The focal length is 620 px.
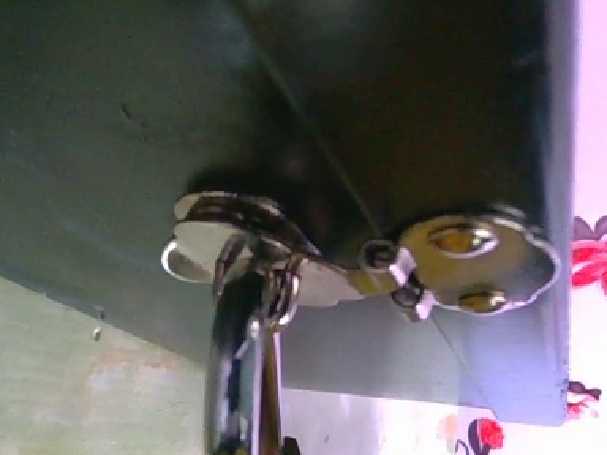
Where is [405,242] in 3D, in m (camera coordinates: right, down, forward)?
(0.011, 0.002, 0.072)

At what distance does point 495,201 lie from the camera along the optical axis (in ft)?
0.205

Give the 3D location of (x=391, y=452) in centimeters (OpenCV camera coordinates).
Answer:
(4.9, 12.6, 34.1)

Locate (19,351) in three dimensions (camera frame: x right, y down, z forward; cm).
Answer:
(-5.0, 2.2, 10.5)

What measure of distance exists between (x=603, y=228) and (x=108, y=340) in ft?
1.945

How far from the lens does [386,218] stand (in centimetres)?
6.8

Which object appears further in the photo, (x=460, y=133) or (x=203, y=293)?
(x=203, y=293)

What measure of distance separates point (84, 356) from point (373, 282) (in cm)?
7.1

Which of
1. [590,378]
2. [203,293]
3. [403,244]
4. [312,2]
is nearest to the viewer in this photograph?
[312,2]

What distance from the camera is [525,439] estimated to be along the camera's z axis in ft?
1.960

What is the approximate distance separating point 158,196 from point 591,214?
2.071 ft

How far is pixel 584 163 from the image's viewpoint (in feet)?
2.105

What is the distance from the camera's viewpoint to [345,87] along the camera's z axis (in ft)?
0.162

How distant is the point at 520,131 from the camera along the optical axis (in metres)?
0.053

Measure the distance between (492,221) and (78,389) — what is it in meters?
0.089

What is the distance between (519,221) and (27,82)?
0.049 m

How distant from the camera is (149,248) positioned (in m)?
0.084

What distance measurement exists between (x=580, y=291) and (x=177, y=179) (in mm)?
619

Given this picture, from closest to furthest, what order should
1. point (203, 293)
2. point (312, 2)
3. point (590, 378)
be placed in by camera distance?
point (312, 2) → point (203, 293) → point (590, 378)

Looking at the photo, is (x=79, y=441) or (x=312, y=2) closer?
(x=312, y=2)

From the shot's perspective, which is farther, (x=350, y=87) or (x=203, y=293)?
(x=203, y=293)

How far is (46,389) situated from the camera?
111 millimetres

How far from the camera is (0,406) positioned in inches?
3.97
